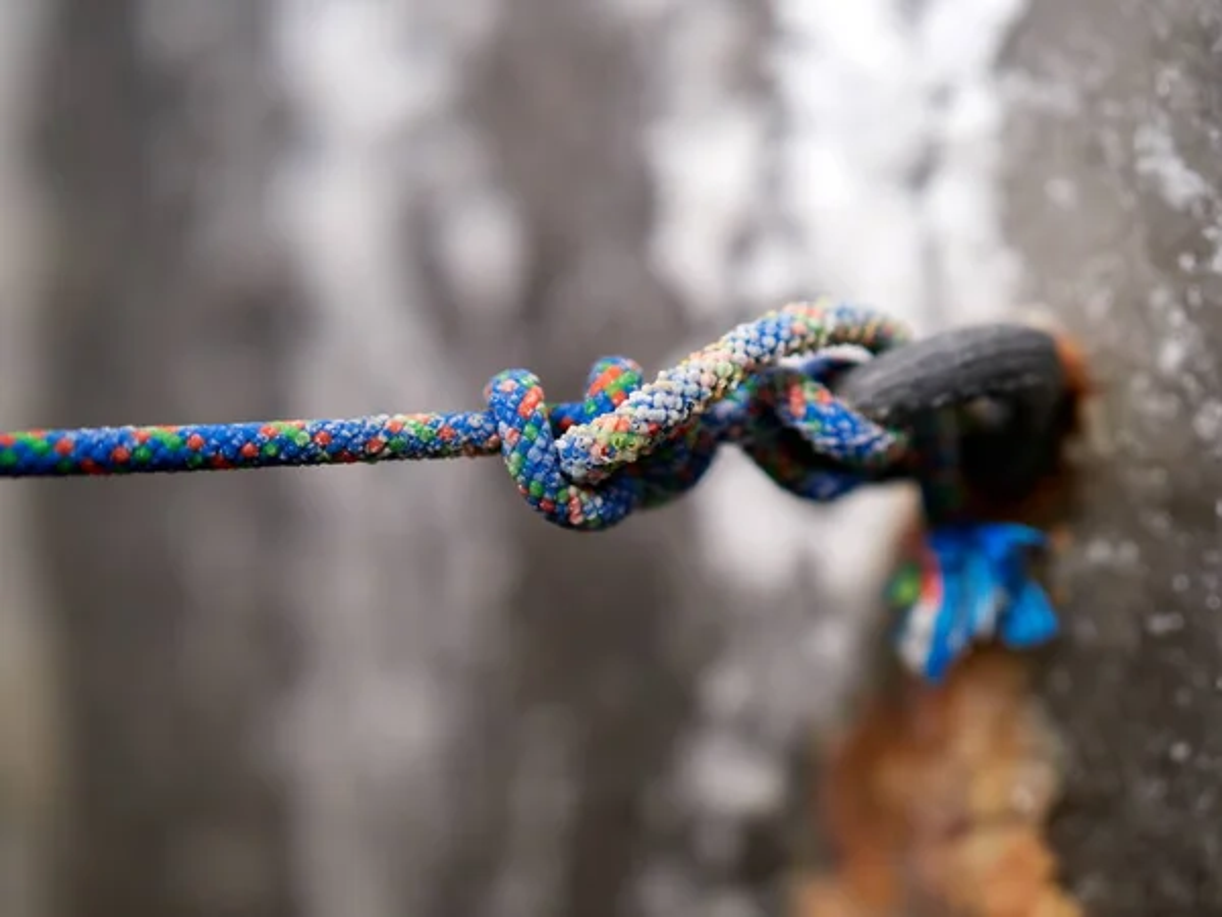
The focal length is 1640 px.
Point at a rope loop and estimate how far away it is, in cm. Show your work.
Pixel: (697, 420)
Edges: (506, 457), (901, 335)
Apparent size = sqrt((901 - 506)**2 + (457 - 335)**2) = 413 px
True size ~ 7.0 cm
Depth = focal length * true size / apparent size = 1640 * 7.0 / 413 = 27.8 cm
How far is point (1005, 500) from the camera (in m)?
0.335
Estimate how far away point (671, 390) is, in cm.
26.4
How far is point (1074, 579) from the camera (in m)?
0.327
